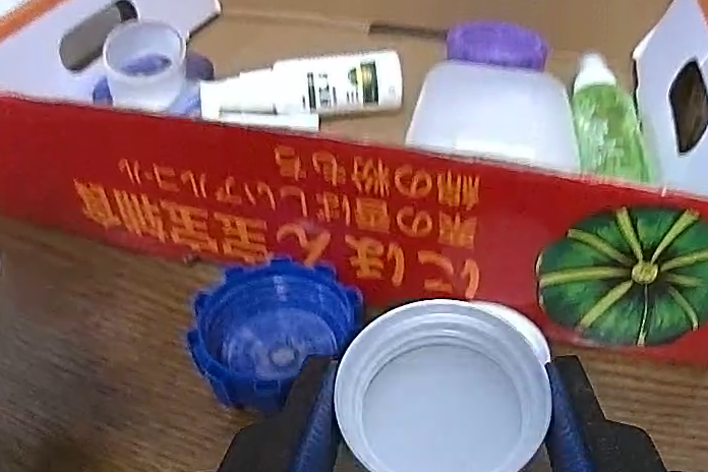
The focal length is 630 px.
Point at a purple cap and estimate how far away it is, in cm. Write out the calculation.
Position in the image: (471, 42)
Endpoints: (446, 37), (548, 49)
Span in the image = √((548 - 446)² + (49 - 37)²) = 103 px
Real span ≈ 5.5 cm
Depth = focal length · real span / span in the image = 630 · 5.5 / 103 = 33.6 cm
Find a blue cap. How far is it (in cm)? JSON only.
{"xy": [279, 313], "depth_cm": 19.1}
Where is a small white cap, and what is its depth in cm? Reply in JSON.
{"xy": [595, 74], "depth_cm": 29.3}
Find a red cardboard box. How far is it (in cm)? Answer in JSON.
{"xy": [657, 272], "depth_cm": 16.7}
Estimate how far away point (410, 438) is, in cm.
10.7
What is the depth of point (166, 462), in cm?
15.6
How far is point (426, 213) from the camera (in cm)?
17.1
